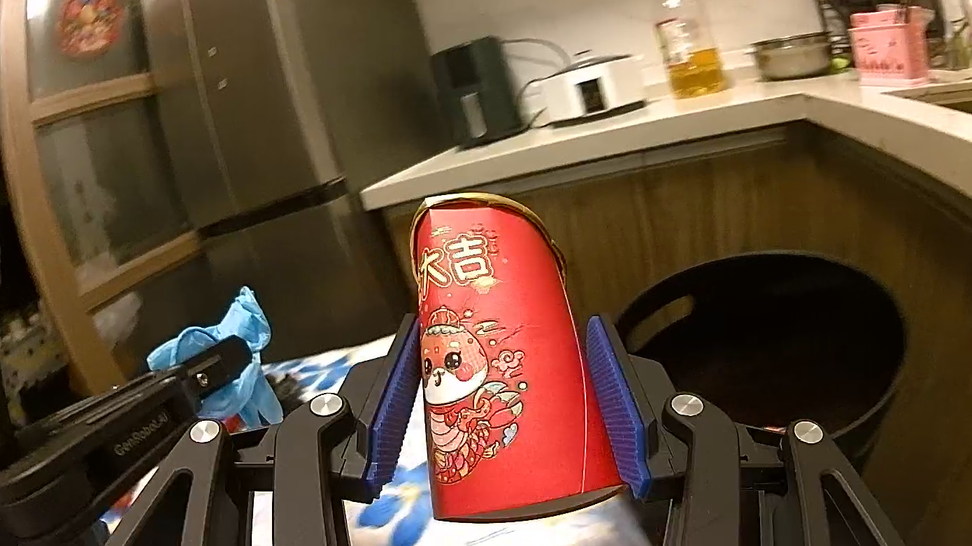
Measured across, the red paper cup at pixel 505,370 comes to 4.2 cm.
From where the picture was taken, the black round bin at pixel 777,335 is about 33.4 cm away.
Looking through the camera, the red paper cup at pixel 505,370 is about 9.5 cm away.
